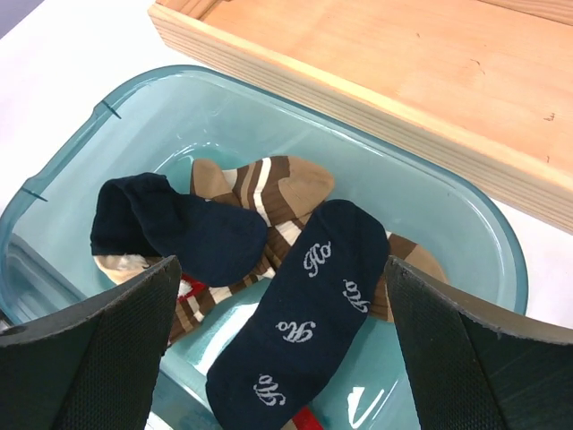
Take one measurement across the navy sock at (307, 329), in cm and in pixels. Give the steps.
True span ≈ 7.4 cm
Endpoints: (262, 299), (345, 354)
Span in the image = √((345 - 262)² + (354 - 299)²) = 100 px
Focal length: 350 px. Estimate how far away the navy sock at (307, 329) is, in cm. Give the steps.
Depth = focal length × true span / span in the image = 350 × 7.4 / 100 = 25.9 cm
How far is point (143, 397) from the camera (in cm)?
11.0
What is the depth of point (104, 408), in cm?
8.7
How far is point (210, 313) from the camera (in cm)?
30.9
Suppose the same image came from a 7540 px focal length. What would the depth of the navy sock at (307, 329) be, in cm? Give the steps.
Depth = focal length × true span / span in the image = 7540 × 7.4 / 100 = 558.0 cm
